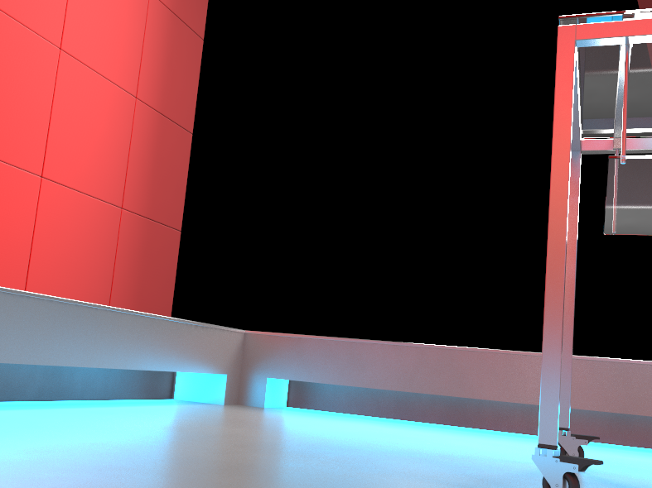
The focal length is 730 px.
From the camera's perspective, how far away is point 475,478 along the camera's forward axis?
115 cm

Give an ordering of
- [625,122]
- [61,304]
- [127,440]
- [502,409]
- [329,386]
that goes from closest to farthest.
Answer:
[625,122] < [127,440] < [61,304] < [502,409] < [329,386]

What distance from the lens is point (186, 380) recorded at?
96.1 inches

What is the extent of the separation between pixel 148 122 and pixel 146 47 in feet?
1.08

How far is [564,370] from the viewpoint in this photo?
1.49 metres

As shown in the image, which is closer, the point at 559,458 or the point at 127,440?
the point at 559,458

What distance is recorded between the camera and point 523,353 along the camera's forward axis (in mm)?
2192

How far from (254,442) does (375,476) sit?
1.23 feet

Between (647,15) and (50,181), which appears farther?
(50,181)

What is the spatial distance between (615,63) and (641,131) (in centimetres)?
35

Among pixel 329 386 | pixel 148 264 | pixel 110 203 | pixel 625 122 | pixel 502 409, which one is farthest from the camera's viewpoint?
pixel 148 264

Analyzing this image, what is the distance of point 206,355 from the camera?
2264mm

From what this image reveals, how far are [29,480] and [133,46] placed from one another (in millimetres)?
2729

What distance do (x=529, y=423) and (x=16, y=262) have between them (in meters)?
1.83

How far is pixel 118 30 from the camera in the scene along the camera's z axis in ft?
10.2

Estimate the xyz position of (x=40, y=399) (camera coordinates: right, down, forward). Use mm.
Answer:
(-734, 399, 1862)

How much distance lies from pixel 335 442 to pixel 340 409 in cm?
105

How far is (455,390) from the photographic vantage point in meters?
2.24

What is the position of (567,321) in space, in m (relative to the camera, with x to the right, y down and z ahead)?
(0.49, 0.16, 1.50)

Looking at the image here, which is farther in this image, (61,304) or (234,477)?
(61,304)

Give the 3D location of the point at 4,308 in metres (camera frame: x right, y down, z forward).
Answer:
(-0.65, 0.13, 1.48)

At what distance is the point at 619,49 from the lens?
1.17 meters

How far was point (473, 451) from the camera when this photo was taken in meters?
1.60
